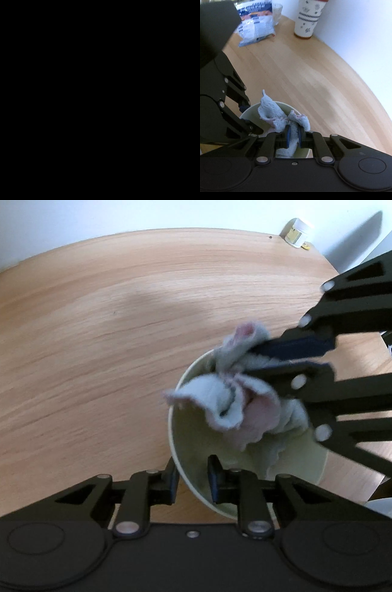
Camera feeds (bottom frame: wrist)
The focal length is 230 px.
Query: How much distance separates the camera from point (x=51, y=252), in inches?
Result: 8.1 in
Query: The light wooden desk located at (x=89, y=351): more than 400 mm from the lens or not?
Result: no
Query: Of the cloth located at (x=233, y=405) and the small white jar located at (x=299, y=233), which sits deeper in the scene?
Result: the small white jar
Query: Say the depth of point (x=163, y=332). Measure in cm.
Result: 20.3 cm
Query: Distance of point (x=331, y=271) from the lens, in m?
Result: 0.366 m
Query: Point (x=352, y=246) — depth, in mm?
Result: 423 mm
